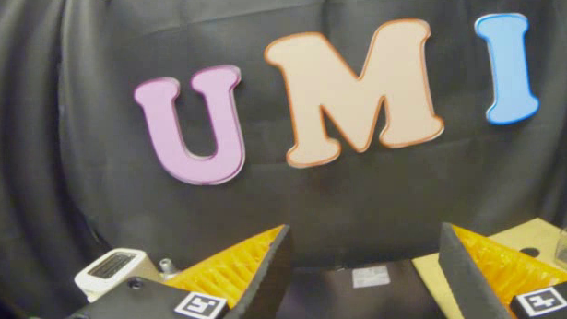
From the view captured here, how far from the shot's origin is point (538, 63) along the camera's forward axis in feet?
1.711

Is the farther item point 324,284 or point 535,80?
point 535,80

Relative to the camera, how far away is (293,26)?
0.587 meters

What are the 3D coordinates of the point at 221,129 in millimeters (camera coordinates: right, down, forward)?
(-143, -73, 683)

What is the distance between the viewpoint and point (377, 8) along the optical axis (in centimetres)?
55.0

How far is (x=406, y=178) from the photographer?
0.648 m

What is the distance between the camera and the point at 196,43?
640 mm

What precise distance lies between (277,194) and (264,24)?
43.9cm

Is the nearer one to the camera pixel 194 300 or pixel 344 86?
pixel 194 300

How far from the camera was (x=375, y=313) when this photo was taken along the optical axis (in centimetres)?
31.4

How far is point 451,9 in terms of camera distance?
0.524 m

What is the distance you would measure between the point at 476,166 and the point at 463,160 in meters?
0.042

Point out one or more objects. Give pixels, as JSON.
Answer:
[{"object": "dark slotted grille", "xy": [111, 271]}]

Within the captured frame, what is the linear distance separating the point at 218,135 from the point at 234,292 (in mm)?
616

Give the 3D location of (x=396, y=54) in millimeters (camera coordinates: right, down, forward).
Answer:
(234, -253, 569)

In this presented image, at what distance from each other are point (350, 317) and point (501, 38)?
727 mm

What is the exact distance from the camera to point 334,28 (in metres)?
0.577

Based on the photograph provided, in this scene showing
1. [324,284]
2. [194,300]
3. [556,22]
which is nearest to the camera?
[194,300]
